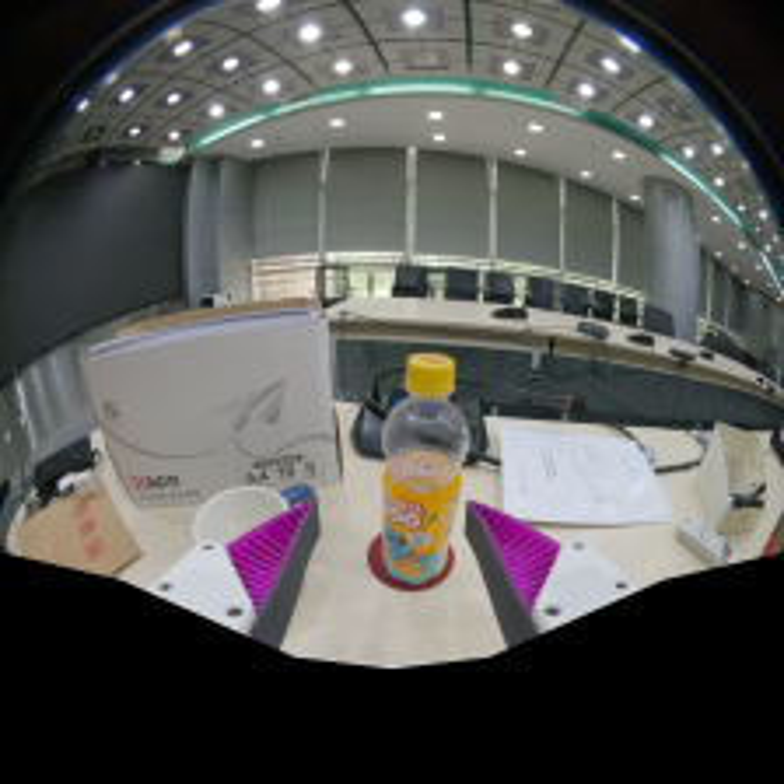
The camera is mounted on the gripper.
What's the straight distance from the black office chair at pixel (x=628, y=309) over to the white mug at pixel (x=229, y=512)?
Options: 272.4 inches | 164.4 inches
272.4 inches

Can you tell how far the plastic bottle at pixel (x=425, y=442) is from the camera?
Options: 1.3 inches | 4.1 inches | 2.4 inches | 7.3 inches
7.3 inches

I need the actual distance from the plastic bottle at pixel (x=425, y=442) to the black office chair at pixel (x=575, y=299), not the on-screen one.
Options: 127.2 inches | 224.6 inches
224.6 inches

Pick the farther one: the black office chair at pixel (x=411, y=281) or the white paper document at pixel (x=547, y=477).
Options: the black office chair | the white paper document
the black office chair

